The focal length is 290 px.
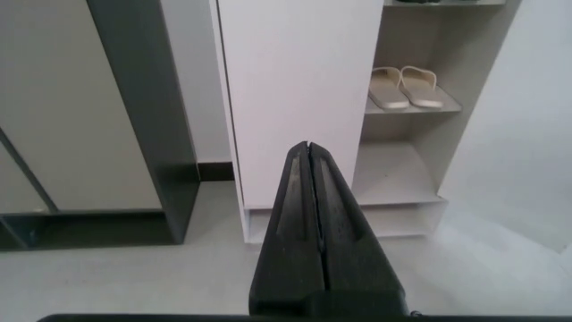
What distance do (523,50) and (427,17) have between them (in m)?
0.275

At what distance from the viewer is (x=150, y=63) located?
1.943 ft

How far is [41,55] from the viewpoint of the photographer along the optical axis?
0.453 metres

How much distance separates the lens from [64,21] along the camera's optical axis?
42.6cm

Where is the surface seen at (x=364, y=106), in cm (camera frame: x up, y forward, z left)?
(9.9, 50.4, -13.7)

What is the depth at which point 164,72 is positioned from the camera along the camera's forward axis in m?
0.657

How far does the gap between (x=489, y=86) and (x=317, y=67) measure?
312 mm

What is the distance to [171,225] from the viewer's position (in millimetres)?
688

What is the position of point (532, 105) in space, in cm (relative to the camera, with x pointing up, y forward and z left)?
(9.8, 48.1, -41.0)

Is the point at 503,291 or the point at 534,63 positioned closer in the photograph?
the point at 534,63

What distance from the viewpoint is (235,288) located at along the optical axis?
64.9 cm

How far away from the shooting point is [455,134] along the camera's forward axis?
0.605m

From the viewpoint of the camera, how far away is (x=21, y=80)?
1.555ft

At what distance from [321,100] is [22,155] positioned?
0.574 m

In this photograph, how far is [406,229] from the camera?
0.722 metres

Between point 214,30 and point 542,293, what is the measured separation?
0.873 m

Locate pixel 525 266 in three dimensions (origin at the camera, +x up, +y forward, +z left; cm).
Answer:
(-25.0, 70.6, -58.5)

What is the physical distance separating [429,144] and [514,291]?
1.246 feet

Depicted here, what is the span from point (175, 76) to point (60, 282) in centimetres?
54.7

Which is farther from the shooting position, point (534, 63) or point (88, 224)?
point (88, 224)

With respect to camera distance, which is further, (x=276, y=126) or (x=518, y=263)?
(x=518, y=263)
